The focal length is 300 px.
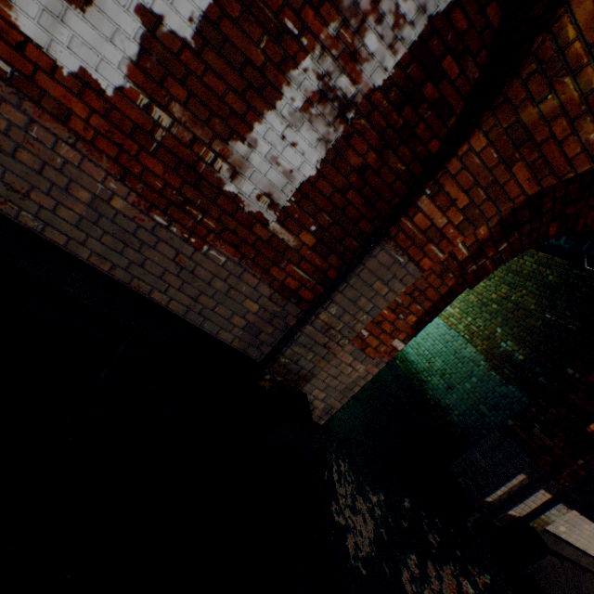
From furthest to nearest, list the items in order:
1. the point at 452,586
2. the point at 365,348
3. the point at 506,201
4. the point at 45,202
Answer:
the point at 452,586
the point at 365,348
the point at 506,201
the point at 45,202

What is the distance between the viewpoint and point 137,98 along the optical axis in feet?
5.98

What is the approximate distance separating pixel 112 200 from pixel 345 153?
1.65m

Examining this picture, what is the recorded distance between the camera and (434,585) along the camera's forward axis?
3461 millimetres

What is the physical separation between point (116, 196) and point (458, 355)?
7.22m

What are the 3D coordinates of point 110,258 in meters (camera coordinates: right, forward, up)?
(-1.38, 2.20, 0.28)

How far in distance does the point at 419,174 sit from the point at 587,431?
4.51 meters

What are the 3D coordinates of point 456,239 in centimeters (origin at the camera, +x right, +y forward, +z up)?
(121, 226, 44)

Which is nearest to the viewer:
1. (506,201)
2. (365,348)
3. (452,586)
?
(506,201)

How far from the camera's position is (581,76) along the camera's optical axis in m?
1.67

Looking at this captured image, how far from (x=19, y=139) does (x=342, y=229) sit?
85.7 inches

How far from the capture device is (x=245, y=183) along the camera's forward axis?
2107mm

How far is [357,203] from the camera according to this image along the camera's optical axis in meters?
2.28

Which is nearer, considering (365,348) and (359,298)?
(359,298)

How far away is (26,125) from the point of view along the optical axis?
1.80 m

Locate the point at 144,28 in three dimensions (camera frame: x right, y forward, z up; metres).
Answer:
(-0.87, 1.69, 1.53)

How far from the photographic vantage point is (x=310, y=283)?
2506 millimetres

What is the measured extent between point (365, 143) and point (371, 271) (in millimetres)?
919

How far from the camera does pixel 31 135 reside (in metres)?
1.83

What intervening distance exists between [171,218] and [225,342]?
1117 mm

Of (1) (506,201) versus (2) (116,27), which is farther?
(1) (506,201)

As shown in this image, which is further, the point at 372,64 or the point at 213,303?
the point at 213,303

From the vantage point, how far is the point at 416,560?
11.7 ft
